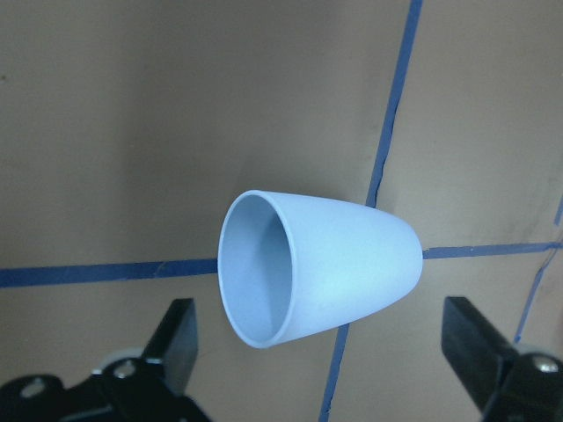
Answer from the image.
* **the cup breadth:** 70 mm
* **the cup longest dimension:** 116 mm
